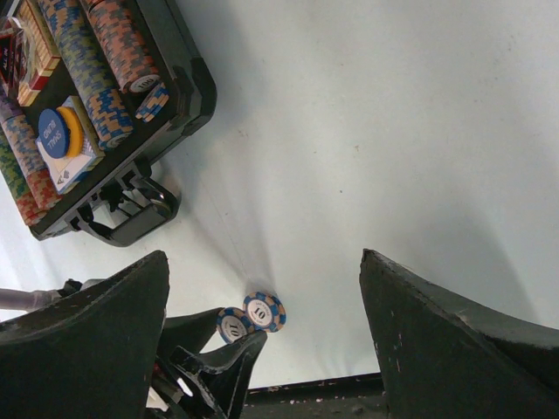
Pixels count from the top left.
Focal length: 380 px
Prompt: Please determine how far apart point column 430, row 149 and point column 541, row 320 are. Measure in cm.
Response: 13.0

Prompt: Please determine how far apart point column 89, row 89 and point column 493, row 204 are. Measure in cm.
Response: 32.4

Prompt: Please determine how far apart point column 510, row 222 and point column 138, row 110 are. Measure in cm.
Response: 28.6

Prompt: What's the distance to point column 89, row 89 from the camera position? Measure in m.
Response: 0.316

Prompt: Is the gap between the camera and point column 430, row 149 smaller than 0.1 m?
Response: no

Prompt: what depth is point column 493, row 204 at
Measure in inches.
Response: 9.6

